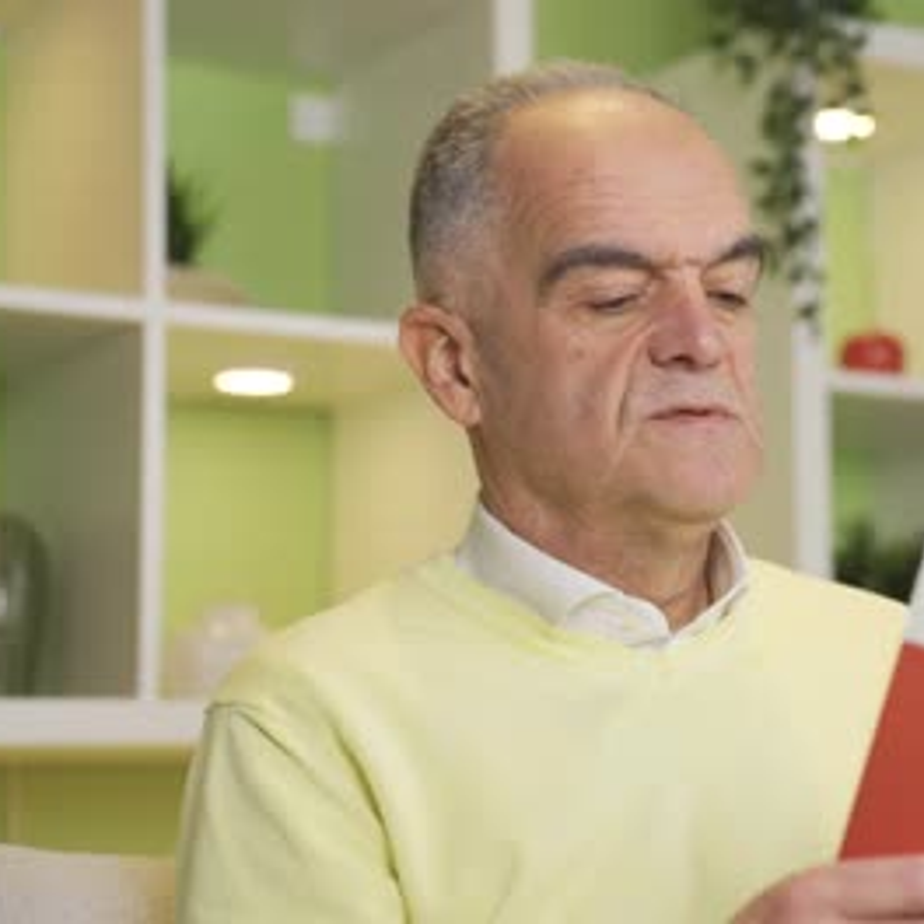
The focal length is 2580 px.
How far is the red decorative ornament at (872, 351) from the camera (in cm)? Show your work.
Edges: (839, 352), (906, 358)
Physical span ≈ 8.9 cm
Span in pixels = sqrt((906 - 839)^2 + (358 - 352)^2) = 67 px
Depth = focal length * physical span / span in pixels = 2580 * 8.9 / 67 = 342.7 cm
